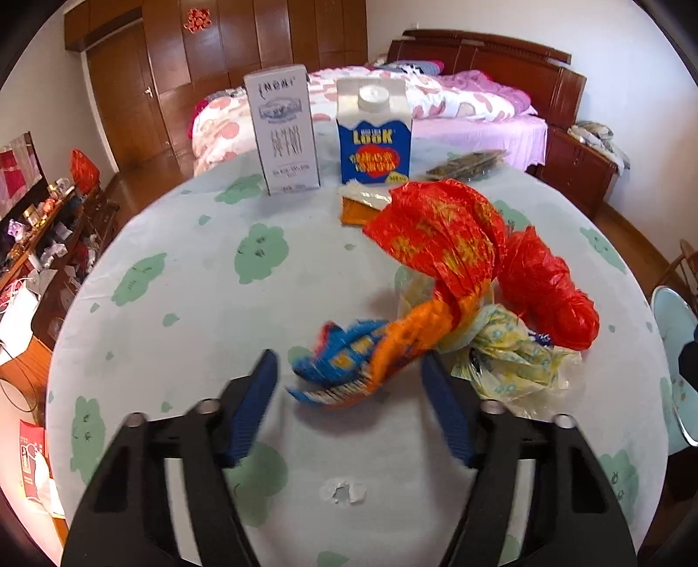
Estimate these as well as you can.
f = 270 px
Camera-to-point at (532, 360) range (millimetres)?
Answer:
101
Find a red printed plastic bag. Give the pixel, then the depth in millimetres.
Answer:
(441, 227), 111 millimetres
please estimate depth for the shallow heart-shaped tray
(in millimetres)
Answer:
shallow heart-shaped tray not visible
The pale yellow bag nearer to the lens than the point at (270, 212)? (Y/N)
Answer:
Y
